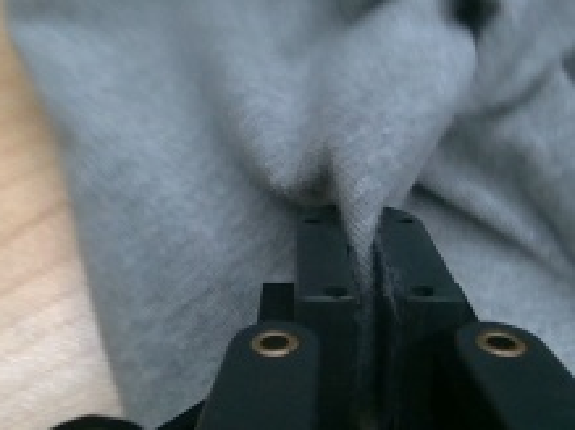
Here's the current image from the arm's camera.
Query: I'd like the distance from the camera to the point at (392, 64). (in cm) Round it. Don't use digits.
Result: twelve centimetres
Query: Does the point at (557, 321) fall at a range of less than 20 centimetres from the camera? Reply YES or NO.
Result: YES
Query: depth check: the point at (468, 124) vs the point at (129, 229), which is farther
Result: the point at (468, 124)
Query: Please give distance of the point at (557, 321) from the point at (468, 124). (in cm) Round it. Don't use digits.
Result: five centimetres
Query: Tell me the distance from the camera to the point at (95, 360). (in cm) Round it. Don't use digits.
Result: twelve centimetres
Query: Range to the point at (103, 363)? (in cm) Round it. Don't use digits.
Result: twelve centimetres
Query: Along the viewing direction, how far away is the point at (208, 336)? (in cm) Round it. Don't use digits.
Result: eleven centimetres
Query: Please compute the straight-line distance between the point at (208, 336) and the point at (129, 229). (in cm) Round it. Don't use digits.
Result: three centimetres
